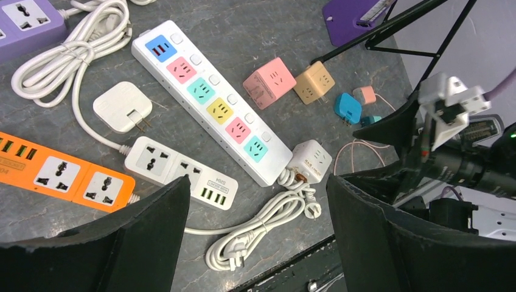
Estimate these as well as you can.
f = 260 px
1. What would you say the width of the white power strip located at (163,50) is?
approximately 8.0 centimetres
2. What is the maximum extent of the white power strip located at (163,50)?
approximately 29.9 centimetres
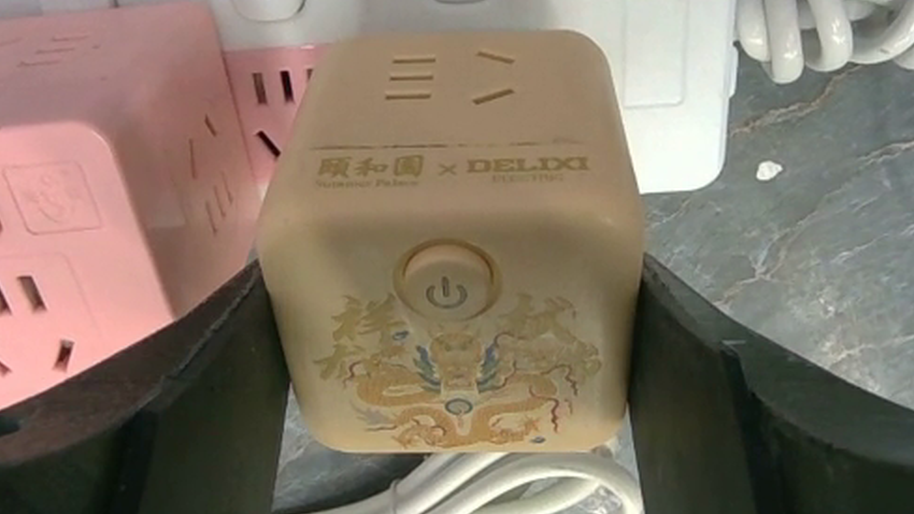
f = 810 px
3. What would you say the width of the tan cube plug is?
approximately 5.6 centimetres
